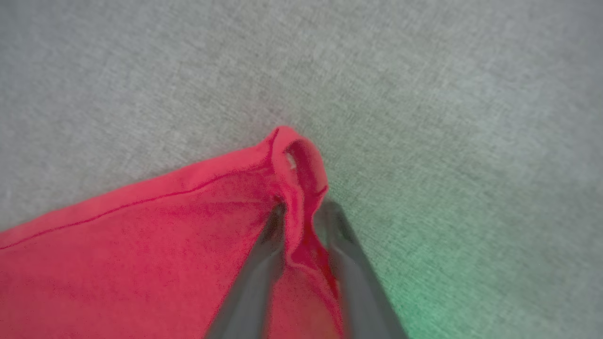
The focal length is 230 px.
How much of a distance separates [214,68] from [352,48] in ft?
0.198

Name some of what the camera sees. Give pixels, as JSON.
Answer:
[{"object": "garment", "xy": [142, 258]}]

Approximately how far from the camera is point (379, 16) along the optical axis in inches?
3.78

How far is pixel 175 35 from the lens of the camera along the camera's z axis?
10.4cm

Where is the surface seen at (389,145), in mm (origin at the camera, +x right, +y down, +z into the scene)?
(37, -10, 97)

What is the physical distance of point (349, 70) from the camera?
0.097 metres

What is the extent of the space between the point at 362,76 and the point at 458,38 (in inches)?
1.64

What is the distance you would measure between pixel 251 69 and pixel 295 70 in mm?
19

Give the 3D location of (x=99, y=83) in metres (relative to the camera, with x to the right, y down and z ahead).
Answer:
(-0.092, -0.040, 0.104)

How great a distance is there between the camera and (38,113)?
0.109m

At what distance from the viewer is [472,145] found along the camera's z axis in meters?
0.094

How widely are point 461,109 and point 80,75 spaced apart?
6.65 inches

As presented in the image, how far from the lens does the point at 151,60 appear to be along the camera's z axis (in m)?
0.105

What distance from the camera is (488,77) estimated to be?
3.62 inches

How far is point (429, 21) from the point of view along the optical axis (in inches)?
3.73
